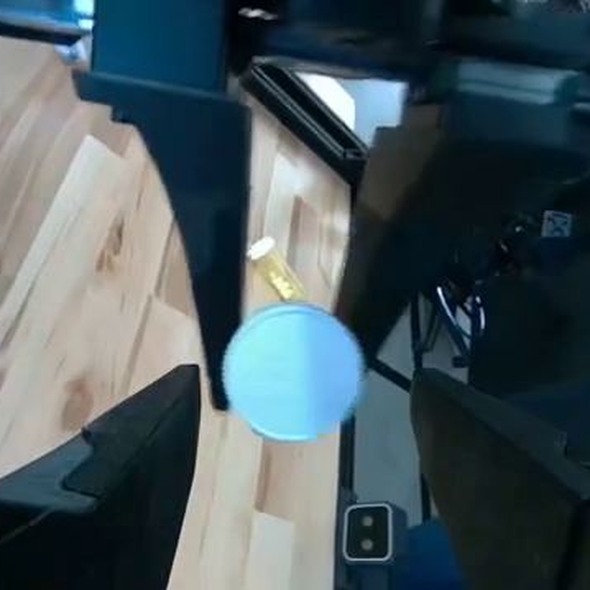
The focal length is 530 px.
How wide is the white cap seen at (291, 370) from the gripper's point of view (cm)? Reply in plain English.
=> Edge to edge, the white cap seen at (291, 370) spans 2.6 cm.
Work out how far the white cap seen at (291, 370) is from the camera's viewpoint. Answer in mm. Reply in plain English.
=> The white cap seen at (291, 370) sits 101 mm from the camera.
